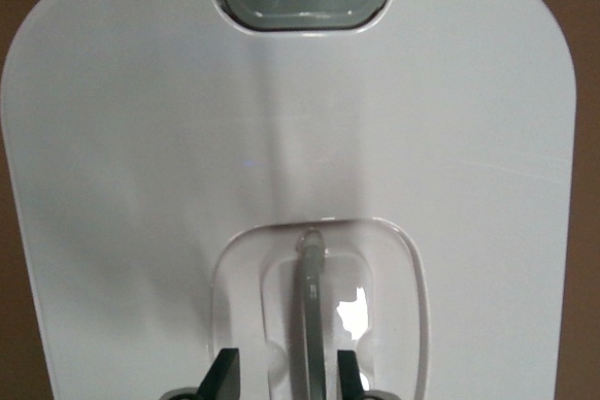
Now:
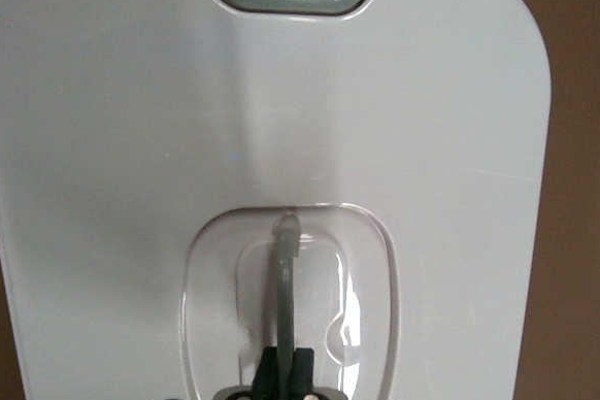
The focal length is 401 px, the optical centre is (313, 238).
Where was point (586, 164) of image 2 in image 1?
out of view
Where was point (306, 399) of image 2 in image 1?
on the gripper
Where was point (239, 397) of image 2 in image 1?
on the gripper
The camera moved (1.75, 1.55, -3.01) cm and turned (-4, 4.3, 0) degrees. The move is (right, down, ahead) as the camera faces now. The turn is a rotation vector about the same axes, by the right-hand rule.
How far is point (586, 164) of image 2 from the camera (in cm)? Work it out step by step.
Same point in image 1: out of view, so can't triangulate
Estimated depth ≈ 39.1 cm
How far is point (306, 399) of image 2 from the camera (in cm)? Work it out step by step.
Same point in image 1: it moves with the camera, so can't triangulate
Estimated depth ≈ 11.9 cm
